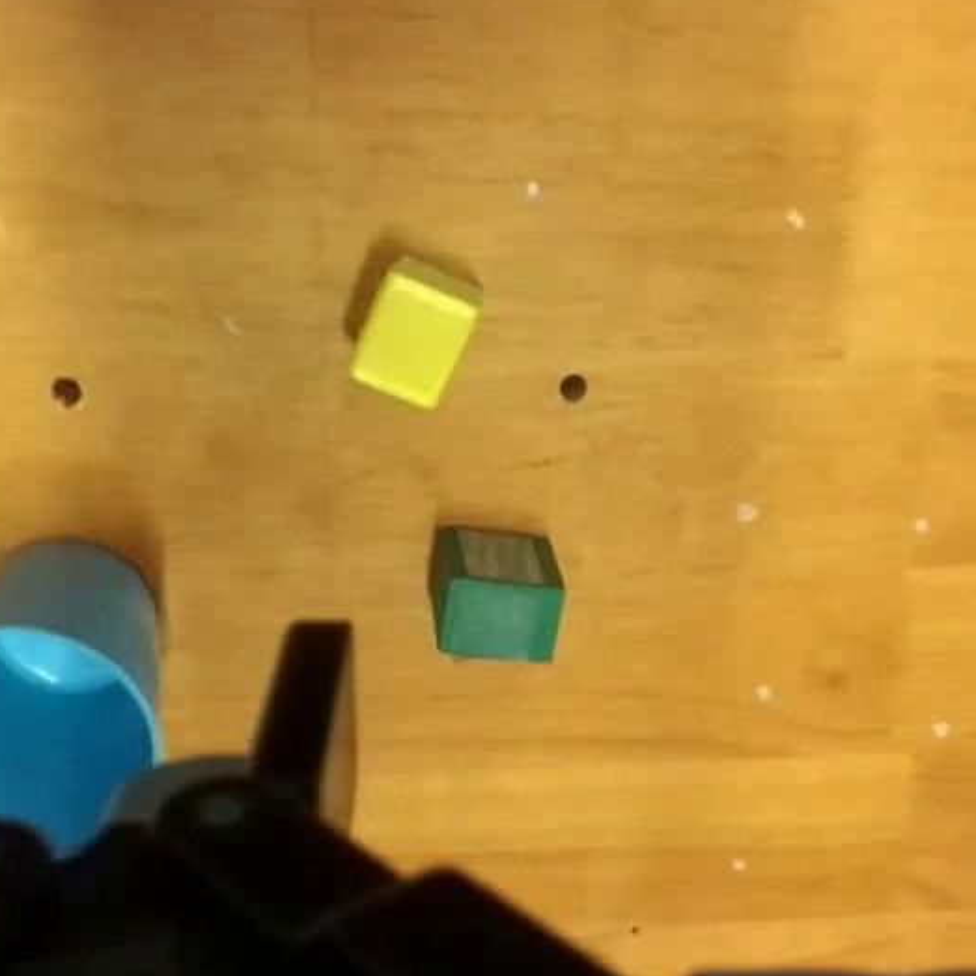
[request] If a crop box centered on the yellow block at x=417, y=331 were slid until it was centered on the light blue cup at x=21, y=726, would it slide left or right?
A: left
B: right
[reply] A
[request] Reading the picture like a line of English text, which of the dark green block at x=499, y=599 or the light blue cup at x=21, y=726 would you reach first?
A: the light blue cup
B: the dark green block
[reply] A
